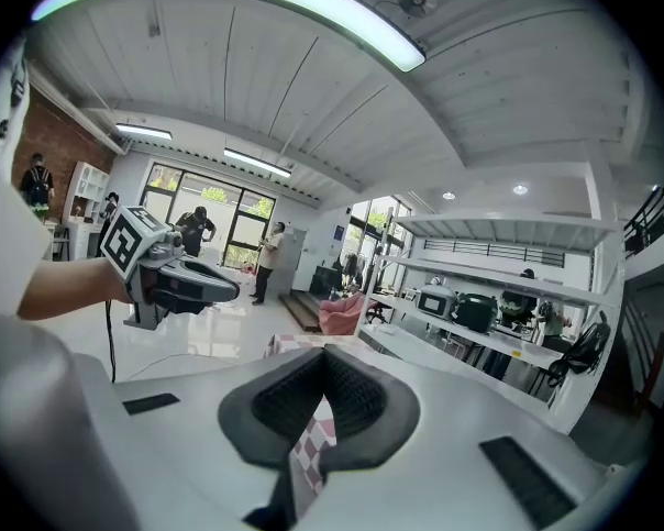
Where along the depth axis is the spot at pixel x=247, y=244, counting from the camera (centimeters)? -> 415.0
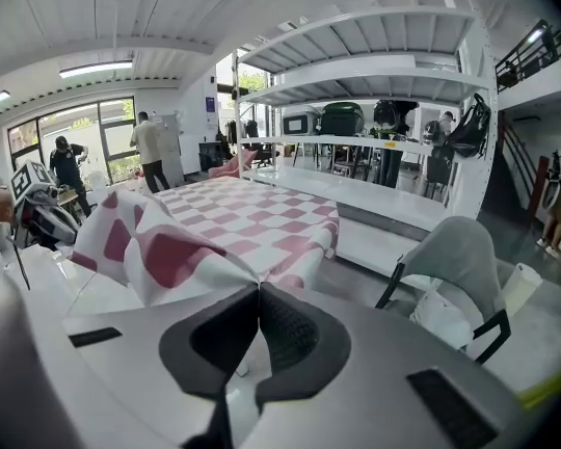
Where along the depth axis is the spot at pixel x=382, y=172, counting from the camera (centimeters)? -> 157.0
